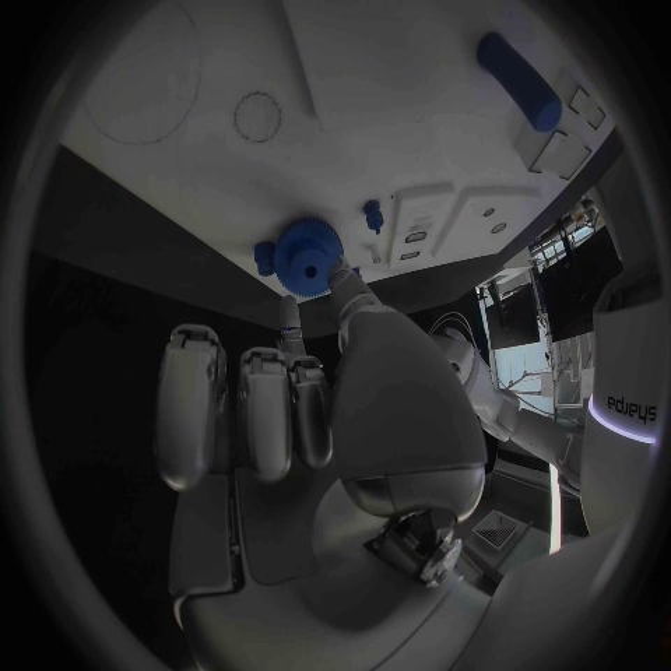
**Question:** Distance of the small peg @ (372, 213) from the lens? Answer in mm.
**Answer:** Its depth is about 136 mm.

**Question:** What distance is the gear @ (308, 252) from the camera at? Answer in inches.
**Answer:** The gear @ (308, 252) sits about 5.9 in away.

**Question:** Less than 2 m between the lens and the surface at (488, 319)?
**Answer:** yes

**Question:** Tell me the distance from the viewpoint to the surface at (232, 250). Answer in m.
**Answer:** Somewhere near 0.154 m.

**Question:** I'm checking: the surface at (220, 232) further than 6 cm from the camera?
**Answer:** yes

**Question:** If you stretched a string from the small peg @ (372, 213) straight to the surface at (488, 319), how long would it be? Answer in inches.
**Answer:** About 71.9 in, straight-line.

